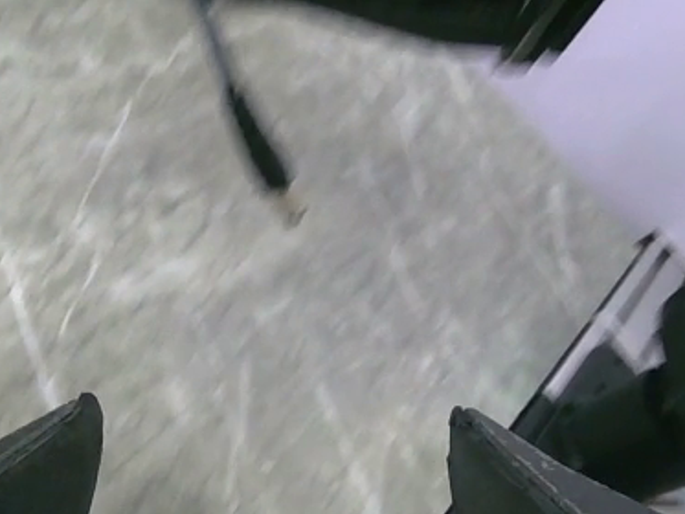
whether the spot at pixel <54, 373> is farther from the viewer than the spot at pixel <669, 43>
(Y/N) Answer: N
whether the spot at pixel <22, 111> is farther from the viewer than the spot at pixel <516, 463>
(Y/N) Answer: Y
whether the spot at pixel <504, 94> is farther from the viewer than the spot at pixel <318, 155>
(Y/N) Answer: Y
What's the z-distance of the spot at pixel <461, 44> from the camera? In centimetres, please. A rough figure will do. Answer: About 18 cm
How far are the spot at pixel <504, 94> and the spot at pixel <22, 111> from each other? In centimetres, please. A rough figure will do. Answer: About 42 cm
